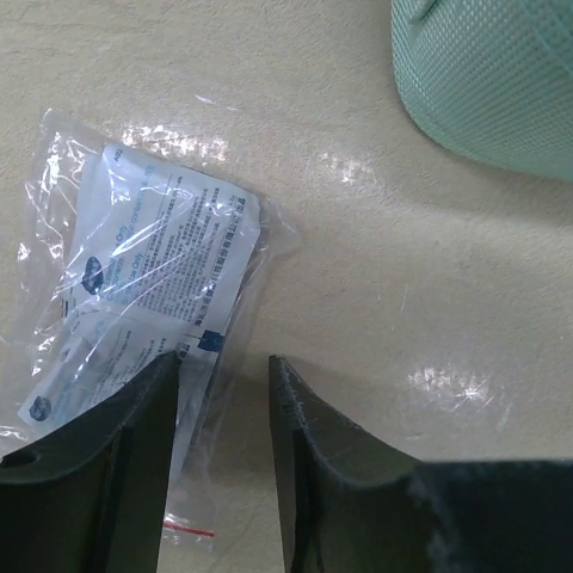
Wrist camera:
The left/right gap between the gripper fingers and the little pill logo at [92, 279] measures 0.041 m left.
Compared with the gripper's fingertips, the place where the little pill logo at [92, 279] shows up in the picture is higher.
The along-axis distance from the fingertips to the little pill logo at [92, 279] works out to 0.021 m.
